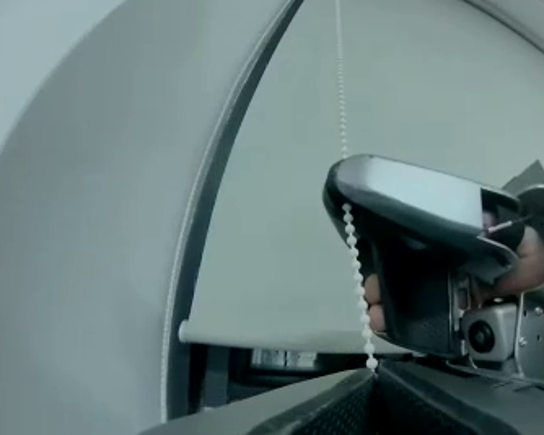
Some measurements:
Where along the depth axis is the surface at (x=525, y=220), counting from the camera? Roughly is fine.
Answer: It's 9cm away.
Guess how far the surface at (x=375, y=75) is from the lens. Roughly is fine.
Answer: Around 39cm.
How far does the surface at (x=380, y=386) lie from the point of view of this shot? Roughly is fine.
Answer: It's 8cm away.
